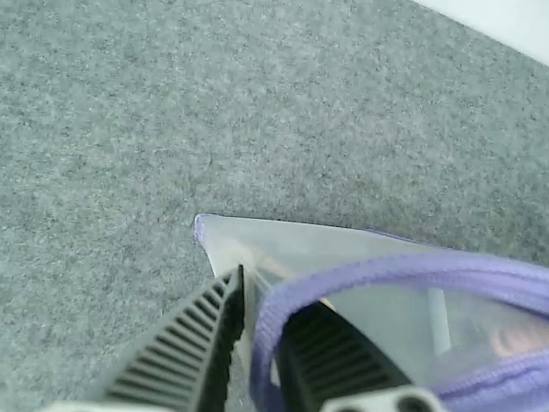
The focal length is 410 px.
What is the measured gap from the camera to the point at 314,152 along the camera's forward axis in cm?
33.8

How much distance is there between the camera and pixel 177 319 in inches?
4.17

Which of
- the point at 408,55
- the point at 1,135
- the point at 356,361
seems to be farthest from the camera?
the point at 408,55

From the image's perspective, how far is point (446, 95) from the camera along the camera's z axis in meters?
0.39

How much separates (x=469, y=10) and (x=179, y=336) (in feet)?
1.45

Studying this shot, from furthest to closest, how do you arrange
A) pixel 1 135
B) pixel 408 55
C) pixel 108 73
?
pixel 408 55
pixel 108 73
pixel 1 135

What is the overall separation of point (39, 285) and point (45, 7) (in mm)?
217

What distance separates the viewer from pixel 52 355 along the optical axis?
0.832 ft

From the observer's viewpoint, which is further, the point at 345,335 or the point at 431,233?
the point at 431,233

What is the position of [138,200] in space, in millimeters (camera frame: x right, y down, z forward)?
(-96, -4, 295)

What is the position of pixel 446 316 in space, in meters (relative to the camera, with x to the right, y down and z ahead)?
(0.121, 0.077, 0.289)

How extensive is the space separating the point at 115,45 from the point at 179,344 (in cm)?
30.1

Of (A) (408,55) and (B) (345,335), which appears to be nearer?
(B) (345,335)

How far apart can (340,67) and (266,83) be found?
73 mm

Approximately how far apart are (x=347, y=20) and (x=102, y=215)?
0.28 m

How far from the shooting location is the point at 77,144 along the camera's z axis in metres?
0.30

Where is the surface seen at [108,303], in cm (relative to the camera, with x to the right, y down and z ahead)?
(-10.8, 6.3, 27.0)

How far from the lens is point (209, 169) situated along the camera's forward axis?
1.029 feet

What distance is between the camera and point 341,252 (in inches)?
11.47

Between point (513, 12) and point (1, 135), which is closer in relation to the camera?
point (1, 135)

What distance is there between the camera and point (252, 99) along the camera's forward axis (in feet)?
1.12

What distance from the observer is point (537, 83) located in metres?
0.42

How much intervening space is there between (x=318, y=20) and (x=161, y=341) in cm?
35.6
